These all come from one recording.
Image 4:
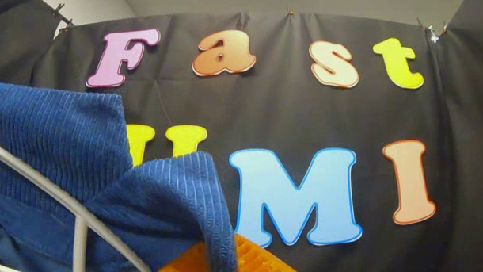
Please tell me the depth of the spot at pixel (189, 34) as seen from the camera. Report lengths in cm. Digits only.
91.5
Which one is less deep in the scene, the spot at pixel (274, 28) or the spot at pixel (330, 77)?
spot at pixel (330, 77)
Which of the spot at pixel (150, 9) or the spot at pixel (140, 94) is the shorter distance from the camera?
spot at pixel (140, 94)
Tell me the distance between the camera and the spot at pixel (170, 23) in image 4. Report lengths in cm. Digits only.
95.1
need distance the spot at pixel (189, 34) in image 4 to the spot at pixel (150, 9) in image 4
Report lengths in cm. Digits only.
189.4
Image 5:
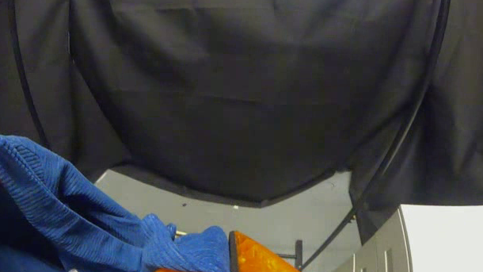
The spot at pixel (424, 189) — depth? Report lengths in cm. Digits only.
89.0
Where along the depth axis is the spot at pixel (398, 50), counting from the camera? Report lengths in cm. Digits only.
88.0
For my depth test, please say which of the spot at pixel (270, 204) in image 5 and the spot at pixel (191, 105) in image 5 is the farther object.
spot at pixel (270, 204) in image 5
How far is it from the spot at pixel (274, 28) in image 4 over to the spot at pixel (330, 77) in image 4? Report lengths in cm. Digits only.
33.7
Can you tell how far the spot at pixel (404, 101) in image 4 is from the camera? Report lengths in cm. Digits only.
75.0
